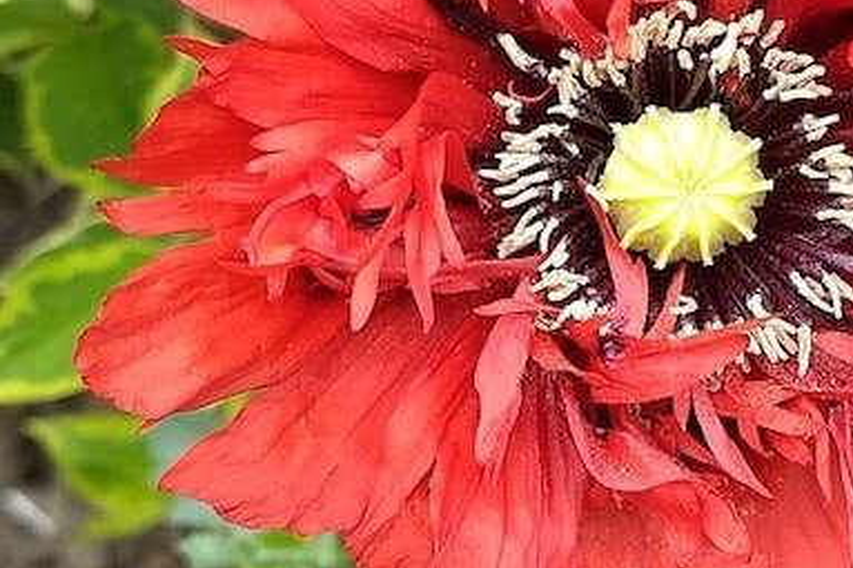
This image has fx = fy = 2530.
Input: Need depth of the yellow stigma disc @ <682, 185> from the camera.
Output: 26.9 cm.
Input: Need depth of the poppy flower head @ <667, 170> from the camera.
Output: 27.0 cm.
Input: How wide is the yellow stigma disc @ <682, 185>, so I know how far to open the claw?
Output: 1.6 cm.
